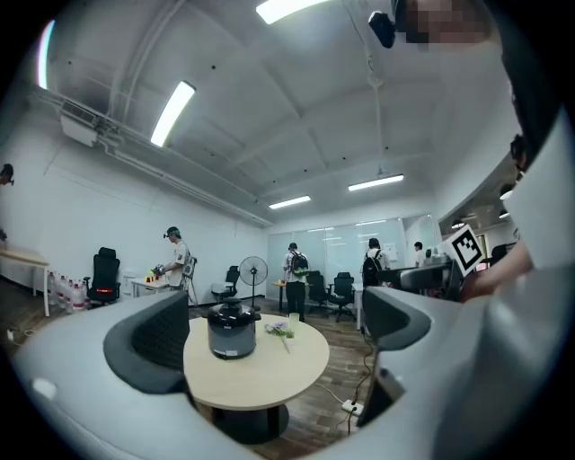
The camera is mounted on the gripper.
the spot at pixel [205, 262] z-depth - 3.31 metres
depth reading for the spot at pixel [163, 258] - 2.41 metres
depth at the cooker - 0.52 metres
